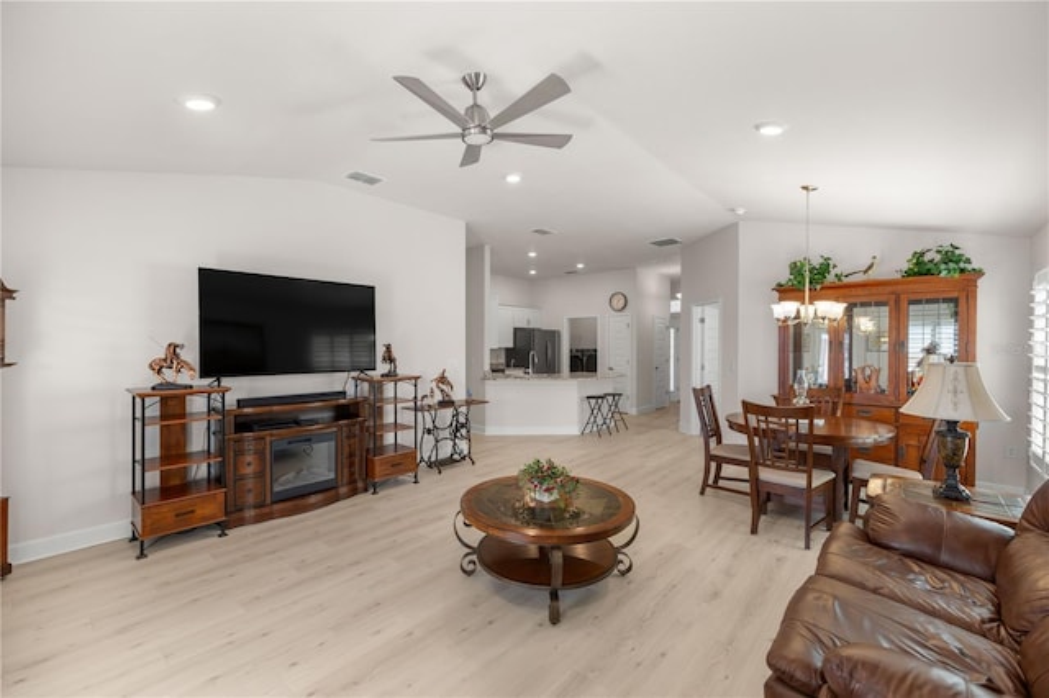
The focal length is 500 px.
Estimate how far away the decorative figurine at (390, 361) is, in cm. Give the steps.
Endpoints: (388, 343), (389, 376)
Real span ~ 33.6 cm
Span in the image = sqrt((389 - 388)**2 + (376 - 343)**2) = 33 px
Distance from the camera = focal length * real span / span in the image = 500 * 33.6 / 33 = 509.1 cm
